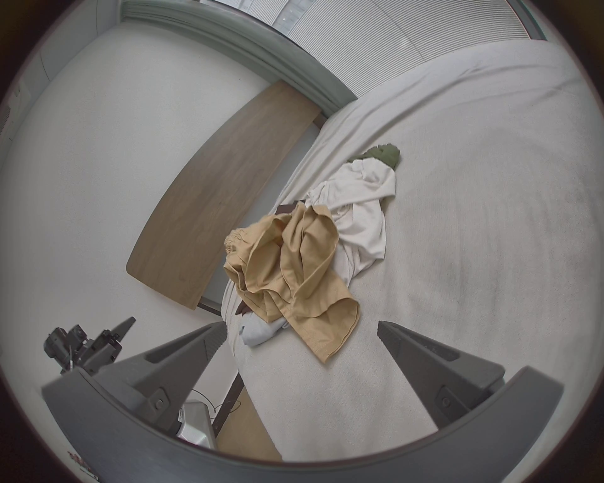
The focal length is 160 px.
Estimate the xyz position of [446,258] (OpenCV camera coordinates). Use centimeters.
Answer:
(16.8, 1.9, 14.9)

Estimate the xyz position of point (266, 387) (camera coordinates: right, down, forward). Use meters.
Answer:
(-0.066, 0.279, 0.246)

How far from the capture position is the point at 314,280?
24.1 centimetres

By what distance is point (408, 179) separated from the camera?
0.803 feet

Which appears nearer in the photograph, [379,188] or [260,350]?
[379,188]

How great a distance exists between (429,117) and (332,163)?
0.322 m

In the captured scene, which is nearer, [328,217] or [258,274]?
[328,217]

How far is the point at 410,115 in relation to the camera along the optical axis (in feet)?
1.024

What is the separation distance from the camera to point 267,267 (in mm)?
299

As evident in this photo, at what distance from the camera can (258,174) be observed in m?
0.805

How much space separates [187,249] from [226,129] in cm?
65.4

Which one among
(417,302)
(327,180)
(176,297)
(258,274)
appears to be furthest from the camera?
(176,297)

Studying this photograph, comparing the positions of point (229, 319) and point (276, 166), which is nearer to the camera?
point (229, 319)

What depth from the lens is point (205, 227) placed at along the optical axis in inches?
27.33

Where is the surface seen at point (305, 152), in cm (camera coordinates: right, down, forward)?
(2.9, -58.7, 99.0)

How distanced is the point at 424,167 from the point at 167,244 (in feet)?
3.027

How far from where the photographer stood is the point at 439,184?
192mm

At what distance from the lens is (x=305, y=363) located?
222 mm

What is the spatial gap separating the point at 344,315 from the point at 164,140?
1.074m

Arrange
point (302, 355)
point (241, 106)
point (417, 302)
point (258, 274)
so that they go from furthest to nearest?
point (241, 106) → point (258, 274) → point (302, 355) → point (417, 302)

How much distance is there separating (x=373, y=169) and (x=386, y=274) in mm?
195

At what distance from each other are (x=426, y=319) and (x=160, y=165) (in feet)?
3.509

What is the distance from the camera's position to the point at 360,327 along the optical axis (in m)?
0.194
